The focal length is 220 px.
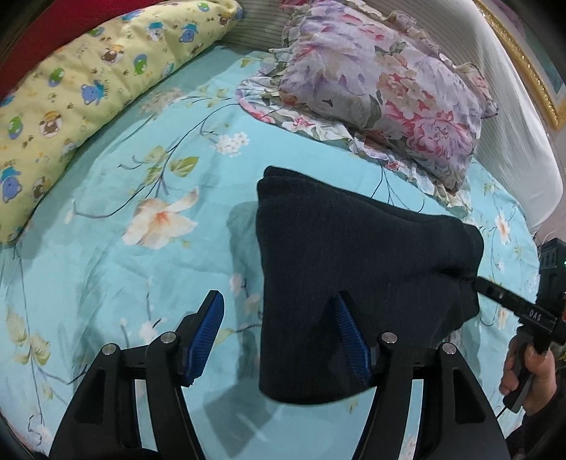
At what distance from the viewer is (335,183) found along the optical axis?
0.241 metres

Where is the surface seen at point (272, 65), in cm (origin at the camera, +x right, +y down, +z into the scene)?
(-0.9, -27.8, 27.1)

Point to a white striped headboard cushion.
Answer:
(509, 134)

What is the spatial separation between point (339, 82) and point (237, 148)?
0.539 feet

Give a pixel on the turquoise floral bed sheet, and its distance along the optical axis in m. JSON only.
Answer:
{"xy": [117, 269], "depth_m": 0.144}

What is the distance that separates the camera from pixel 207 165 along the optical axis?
0.204m

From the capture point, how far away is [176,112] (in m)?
0.225

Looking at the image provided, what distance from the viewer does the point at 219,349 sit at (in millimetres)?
147

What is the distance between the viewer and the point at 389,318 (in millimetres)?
132

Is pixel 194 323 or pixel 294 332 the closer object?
pixel 194 323

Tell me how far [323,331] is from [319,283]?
0.030 m

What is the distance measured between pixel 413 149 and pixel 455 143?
9.0cm

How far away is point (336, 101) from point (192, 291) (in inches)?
11.16

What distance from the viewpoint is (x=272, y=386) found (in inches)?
4.50

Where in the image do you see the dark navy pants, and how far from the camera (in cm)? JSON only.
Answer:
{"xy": [354, 269], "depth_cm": 13.6}

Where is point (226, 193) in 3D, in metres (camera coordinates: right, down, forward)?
(-0.049, -0.042, 0.200)

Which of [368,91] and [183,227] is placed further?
[368,91]

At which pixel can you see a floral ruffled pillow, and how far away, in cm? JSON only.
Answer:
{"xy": [382, 85], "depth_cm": 21.8}

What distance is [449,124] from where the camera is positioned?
0.229 metres

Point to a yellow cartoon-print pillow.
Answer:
[81,85]

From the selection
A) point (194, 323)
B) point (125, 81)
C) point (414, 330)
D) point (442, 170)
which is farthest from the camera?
point (442, 170)

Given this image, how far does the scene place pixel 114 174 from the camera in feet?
0.558
